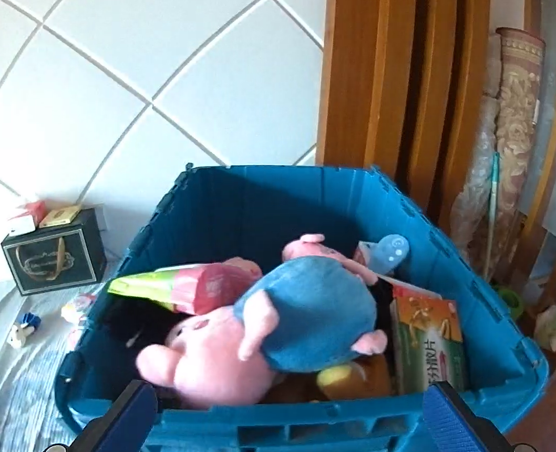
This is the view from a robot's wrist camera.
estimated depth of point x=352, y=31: 67.0 cm.
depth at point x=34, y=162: 68.9 cm.
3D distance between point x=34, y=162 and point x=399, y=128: 96.3 cm.
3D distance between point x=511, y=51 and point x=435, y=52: 38.0 cm.
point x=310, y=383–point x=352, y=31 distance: 76.0 cm.
